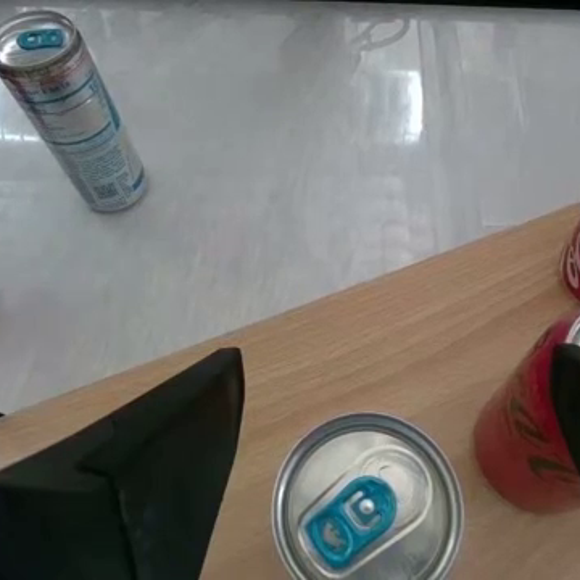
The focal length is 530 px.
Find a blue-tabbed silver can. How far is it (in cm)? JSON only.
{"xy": [39, 57], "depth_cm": 29.9}
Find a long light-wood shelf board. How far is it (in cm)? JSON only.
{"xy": [405, 347], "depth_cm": 30.2}
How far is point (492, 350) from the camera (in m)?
0.30
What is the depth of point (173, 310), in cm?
36.9
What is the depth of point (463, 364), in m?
0.30
